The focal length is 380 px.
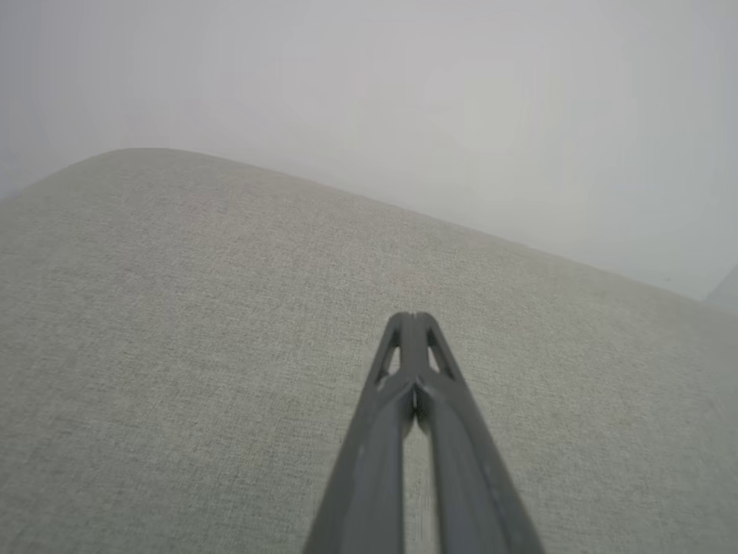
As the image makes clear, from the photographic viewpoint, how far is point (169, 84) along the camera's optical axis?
53.8 cm

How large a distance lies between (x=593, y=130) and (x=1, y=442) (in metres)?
0.674

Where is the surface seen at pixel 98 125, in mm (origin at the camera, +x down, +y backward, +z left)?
(-223, -579, 397)

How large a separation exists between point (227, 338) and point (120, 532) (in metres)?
0.102

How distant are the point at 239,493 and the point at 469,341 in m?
0.169

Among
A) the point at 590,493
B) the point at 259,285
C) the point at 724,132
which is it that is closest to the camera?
the point at 590,493

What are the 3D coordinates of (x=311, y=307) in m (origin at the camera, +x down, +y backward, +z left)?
(0.021, -0.270, 0.039)

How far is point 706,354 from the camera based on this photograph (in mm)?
335

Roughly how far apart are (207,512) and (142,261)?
18.2cm

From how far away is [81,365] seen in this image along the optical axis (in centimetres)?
21.2

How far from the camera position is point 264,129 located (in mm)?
569

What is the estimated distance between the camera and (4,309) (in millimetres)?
232

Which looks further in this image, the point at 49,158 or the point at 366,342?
the point at 49,158

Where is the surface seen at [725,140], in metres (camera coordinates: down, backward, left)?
(-0.214, -0.507, -0.556)

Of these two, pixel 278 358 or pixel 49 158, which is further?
pixel 49 158

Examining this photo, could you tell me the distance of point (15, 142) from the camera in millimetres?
600

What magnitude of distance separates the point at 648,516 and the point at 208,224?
1.241 ft

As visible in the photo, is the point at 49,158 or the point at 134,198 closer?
the point at 134,198

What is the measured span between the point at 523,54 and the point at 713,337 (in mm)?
418

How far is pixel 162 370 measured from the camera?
0.217m

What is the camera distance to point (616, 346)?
0.307 meters

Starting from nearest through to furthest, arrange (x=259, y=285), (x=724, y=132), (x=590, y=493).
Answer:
(x=590, y=493) < (x=259, y=285) < (x=724, y=132)

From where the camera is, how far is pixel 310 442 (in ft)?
0.654
